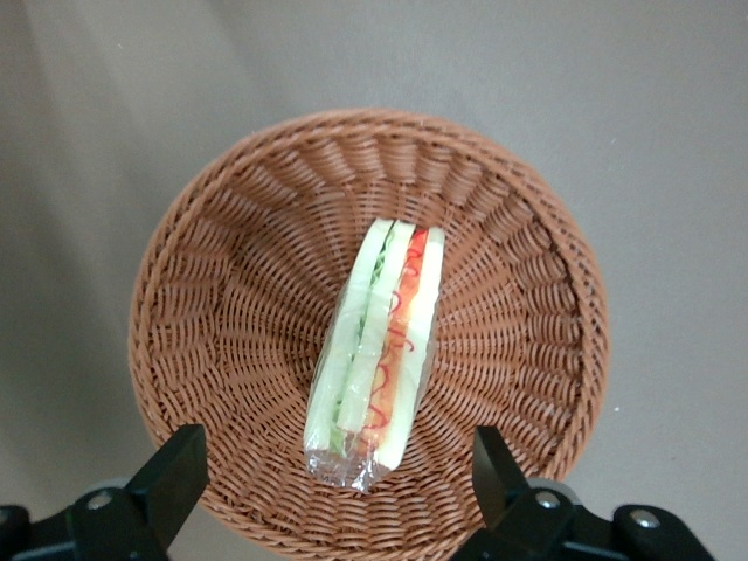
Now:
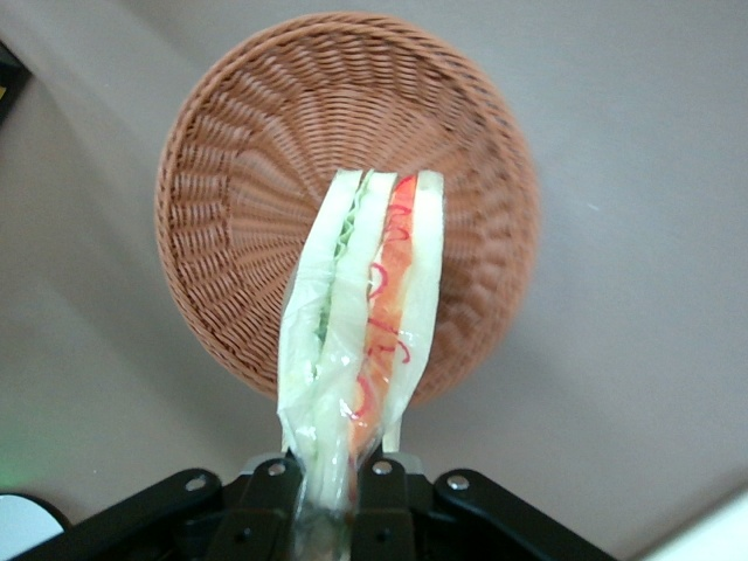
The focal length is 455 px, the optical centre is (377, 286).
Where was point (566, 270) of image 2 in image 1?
hidden
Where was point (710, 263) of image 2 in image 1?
[691, 493]
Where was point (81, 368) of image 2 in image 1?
out of view
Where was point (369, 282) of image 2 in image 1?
moved
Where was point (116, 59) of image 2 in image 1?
[147, 21]
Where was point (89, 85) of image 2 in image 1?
[93, 35]
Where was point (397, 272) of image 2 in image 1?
moved
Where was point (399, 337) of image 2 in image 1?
moved
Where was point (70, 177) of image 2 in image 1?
[16, 134]
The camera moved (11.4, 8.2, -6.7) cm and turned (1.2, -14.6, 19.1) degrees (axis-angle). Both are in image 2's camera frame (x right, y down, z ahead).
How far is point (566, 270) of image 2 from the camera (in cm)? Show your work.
In image 1: hidden, so can't triangulate
Depth ≈ 35.9 cm
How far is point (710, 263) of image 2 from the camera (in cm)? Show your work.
In image 1: (691, 493)
Lens distortion: small
Corrected for the turn = (691, 493) rotated by (-1.2, 14.6, -19.1) degrees = (983, 394)
Disparity in x = 983 − 710 = 273 px
Pixels from centre = 983 − 377 = 606 px
Depth = (focal length × move right − pixels from centre × move ahead) / disparity = (455 × 11.4 − 606 × (-6.7)) / 273 = (5187 − (-4060.2)) / 273 = 9247.2 / 273 = 33.9 cm
